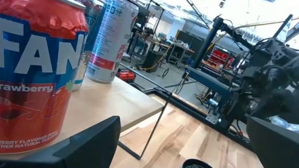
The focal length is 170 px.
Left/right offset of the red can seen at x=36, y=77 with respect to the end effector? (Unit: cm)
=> I'd say 9.9 centimetres left.
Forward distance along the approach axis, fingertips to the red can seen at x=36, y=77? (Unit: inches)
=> Roughly 0.5 inches.
